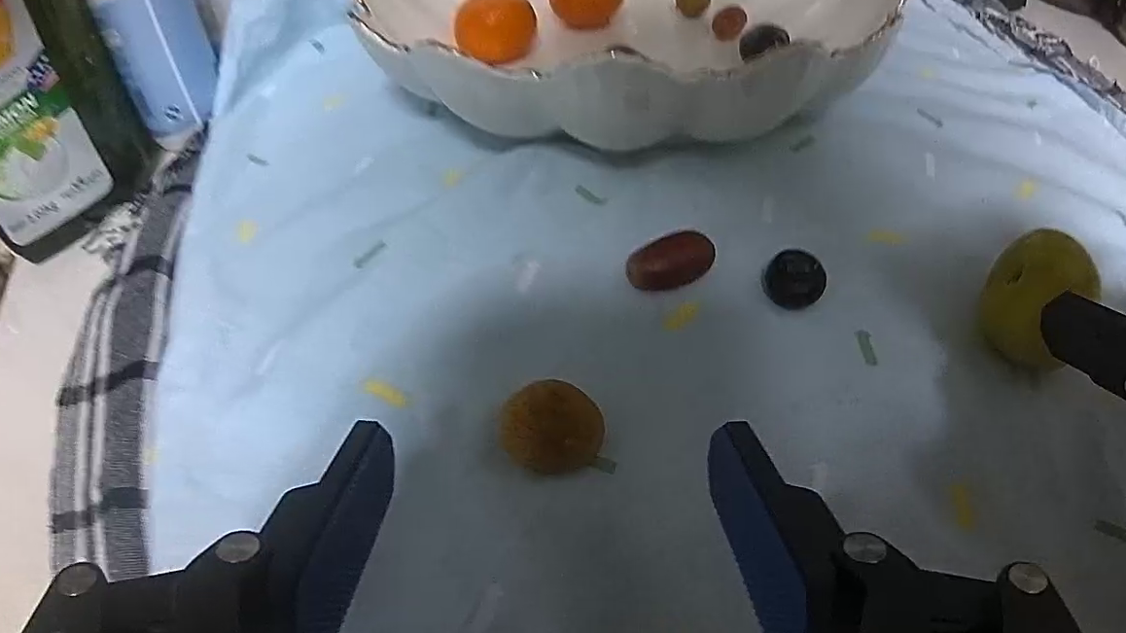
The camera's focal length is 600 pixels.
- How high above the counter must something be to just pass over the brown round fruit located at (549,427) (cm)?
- 1.7 cm
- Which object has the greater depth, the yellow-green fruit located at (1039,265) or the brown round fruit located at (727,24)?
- the brown round fruit
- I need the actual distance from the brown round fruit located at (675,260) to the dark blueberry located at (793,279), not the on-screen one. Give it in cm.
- 4.1 cm
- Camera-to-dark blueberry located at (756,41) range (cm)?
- 27.2 cm
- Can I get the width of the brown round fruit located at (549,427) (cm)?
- 2.8 cm
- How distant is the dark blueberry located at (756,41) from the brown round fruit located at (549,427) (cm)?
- 22.4 cm
